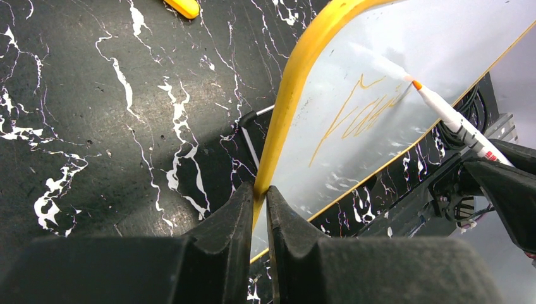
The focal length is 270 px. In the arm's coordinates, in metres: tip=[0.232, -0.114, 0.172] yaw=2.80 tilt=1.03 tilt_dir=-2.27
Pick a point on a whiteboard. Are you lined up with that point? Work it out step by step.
Whiteboard: pixel (349, 121)
Spot straight below the gripper: (184, 179)
Offset right in the image ≈ 0.038 m
Offset up in the image ≈ 0.035 m
Image right, in the arm's axes = (cos(yaw), sin(yaw)) = (cos(2.80), sin(2.80)) = (-0.942, 0.335)
Image up, in the arm's axes = (-sin(yaw), cos(yaw)) = (-0.335, -0.942)
Move = offset right · image right + offset up · image up = 0.038 · (-0.942, 0.335) + 0.035 · (-0.335, -0.942) = (-0.048, -0.020) m
New position = tip + move = (0.232, -0.114) + (-0.048, -0.020) = (0.184, -0.134) m
Distance to move = √((-0.048)² + (-0.020)²) = 0.052 m
Lined up (within 0.02 m)? 0.052 ≥ 0.02, so no
